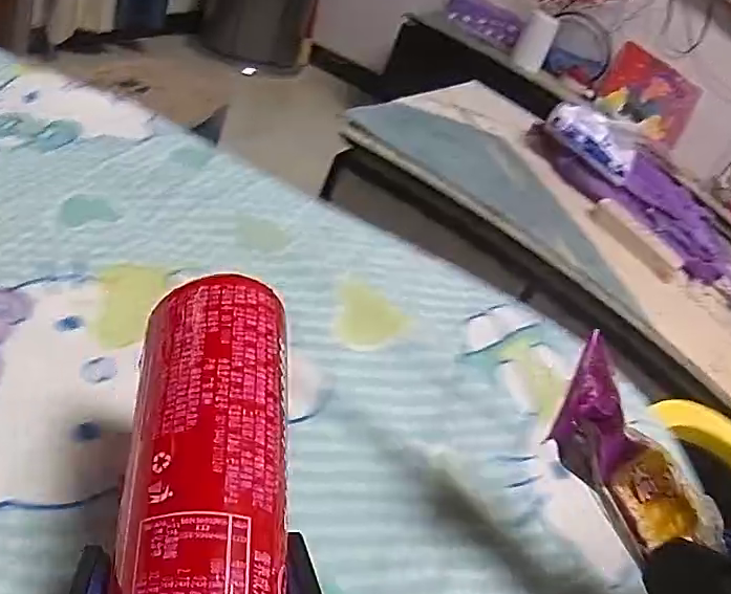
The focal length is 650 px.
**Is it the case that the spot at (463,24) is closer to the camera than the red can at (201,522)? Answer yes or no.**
no

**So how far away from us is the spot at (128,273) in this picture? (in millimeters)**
~210 millimeters

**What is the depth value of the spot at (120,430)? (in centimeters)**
~15.8 centimeters

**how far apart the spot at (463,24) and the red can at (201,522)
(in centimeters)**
~227.5 centimeters

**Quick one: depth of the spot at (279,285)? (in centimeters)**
~23.8 centimeters

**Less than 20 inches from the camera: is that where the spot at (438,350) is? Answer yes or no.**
yes

